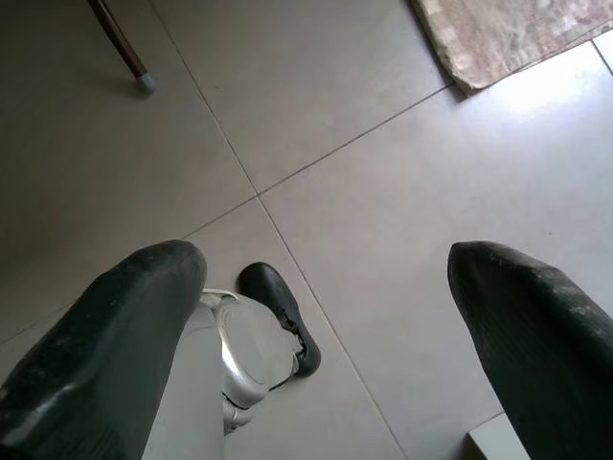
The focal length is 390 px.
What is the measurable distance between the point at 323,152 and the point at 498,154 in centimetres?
28.4

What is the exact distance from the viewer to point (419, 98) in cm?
63.2

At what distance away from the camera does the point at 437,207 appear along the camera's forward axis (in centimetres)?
62.7

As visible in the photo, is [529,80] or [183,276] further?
[529,80]

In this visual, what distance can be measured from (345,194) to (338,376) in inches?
11.72

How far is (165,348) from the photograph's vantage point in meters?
0.081

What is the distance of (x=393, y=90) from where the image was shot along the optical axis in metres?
0.634

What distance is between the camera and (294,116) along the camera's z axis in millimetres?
639

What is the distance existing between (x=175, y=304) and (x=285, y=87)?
1.987 ft

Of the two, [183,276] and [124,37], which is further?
[124,37]

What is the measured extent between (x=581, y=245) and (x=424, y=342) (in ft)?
0.965

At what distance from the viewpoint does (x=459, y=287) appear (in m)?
0.099

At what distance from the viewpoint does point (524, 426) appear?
0.076 metres

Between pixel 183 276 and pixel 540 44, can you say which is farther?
pixel 540 44

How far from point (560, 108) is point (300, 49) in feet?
1.427

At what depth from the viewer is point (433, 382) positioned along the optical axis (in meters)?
0.622

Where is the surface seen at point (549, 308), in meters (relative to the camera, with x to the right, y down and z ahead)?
(0.041, 0.014, 0.065)

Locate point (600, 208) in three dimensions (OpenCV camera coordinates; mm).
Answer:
(468, -29, 614)

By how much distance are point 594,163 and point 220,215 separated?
1.999 ft

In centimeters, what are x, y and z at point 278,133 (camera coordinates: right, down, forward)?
(-4.7, -15.3, 63.9)

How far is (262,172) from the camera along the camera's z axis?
63.8 centimetres
